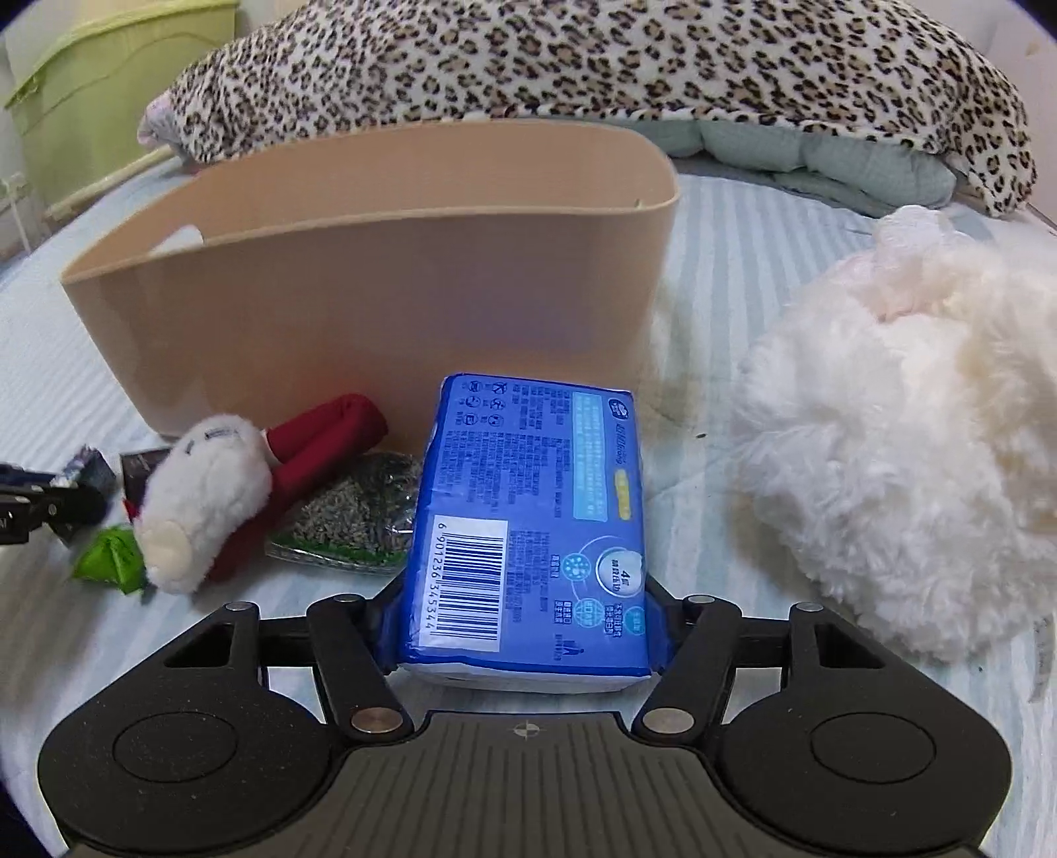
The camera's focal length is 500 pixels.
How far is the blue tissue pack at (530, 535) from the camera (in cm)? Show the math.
Actual size ≈ 5.8 cm
Edge pixels: (413, 525), (645, 546)
Size in the image = sqrt((645 - 413)^2 + (546 - 525)^2) = 233 px
Depth = focal length * actual size / size in the image = 500 * 5.8 / 233 = 12.4 cm
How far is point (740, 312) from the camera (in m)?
0.296
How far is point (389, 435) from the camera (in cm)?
19.7
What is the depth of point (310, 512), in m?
0.167
